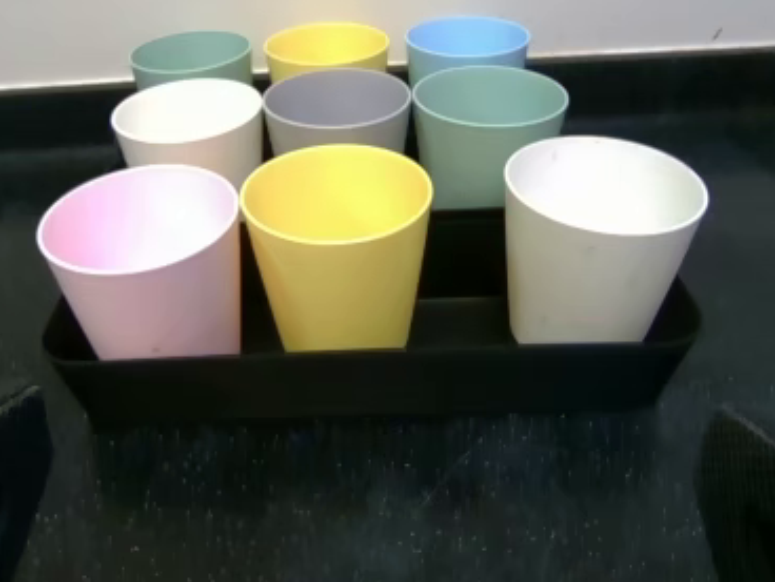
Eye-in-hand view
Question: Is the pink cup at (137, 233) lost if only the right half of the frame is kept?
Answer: yes

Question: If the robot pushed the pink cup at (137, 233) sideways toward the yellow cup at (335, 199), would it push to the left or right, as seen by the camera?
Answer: right

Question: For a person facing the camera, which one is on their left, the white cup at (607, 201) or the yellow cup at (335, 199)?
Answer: the white cup

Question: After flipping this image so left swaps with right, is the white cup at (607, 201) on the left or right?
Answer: left

